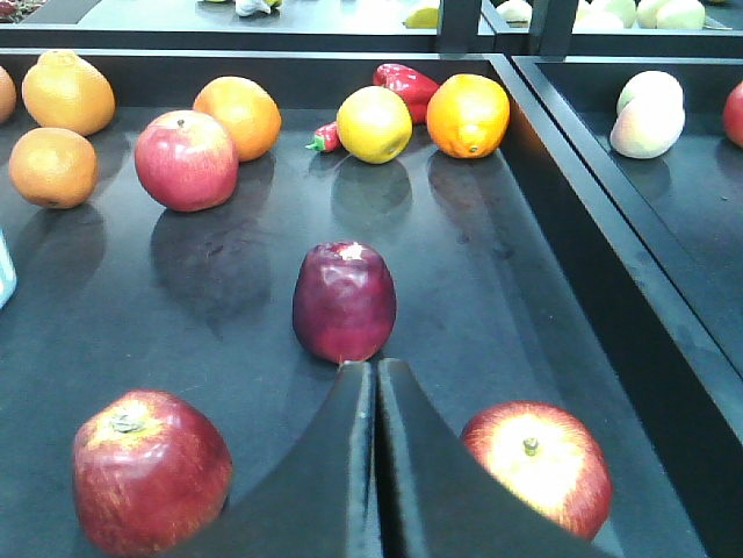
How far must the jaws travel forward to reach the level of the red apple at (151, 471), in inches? Approx. 4.5in.
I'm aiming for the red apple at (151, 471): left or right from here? Left.
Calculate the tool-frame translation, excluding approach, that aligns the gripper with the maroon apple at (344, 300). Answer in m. 0.015m to the left / 0.089m down.
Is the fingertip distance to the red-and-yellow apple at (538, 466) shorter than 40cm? Yes.
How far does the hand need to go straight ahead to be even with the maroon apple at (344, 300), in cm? Approx. 24.1cm.
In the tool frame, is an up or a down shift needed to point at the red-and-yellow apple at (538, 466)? Down.
